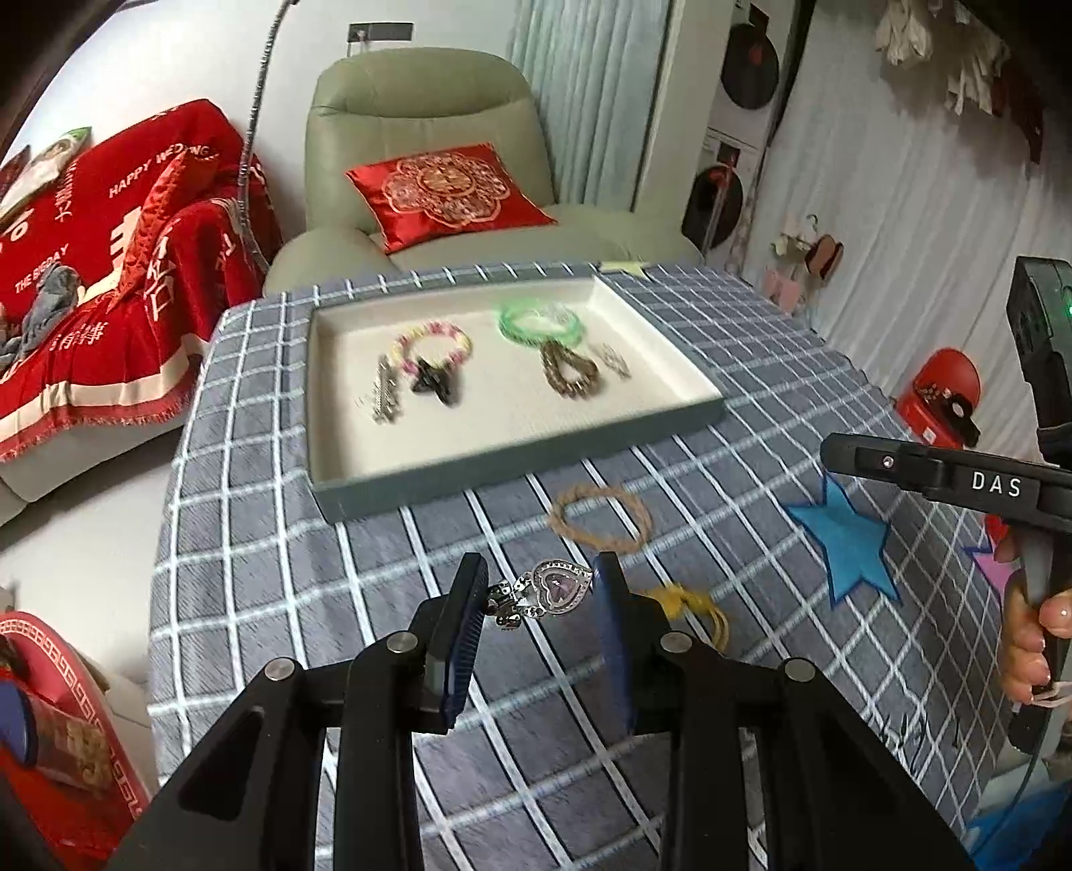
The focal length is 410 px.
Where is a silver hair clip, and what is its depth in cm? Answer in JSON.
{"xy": [556, 585], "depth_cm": 12.7}
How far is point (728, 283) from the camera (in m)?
0.578
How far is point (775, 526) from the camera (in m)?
0.251
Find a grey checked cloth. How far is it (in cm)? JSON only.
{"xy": [537, 778], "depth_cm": 14.0}
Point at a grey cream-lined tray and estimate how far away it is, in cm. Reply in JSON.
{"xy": [508, 427], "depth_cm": 27.7}
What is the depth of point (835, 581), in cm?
22.5
